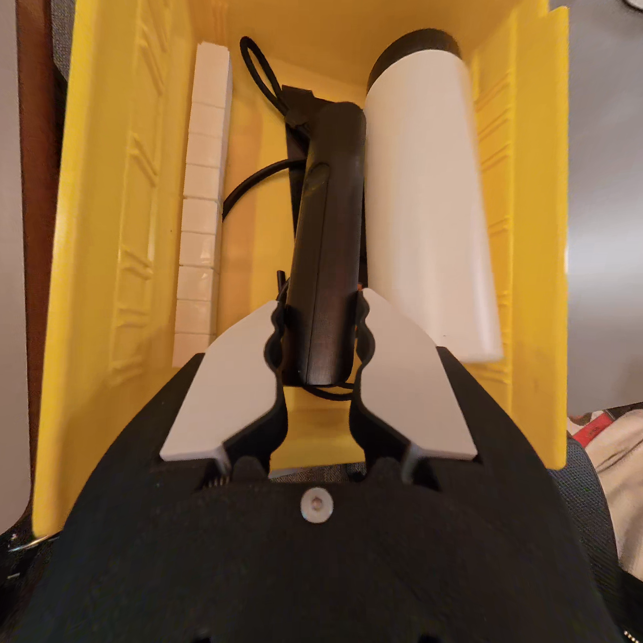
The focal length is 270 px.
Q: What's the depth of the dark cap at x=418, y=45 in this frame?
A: approx. 163 millimeters
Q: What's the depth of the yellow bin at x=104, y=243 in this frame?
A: approx. 97 millimeters
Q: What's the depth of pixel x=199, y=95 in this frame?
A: approx. 167 millimeters
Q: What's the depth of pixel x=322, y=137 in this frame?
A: approx. 153 millimeters
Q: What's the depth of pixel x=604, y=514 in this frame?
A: approx. 249 millimeters
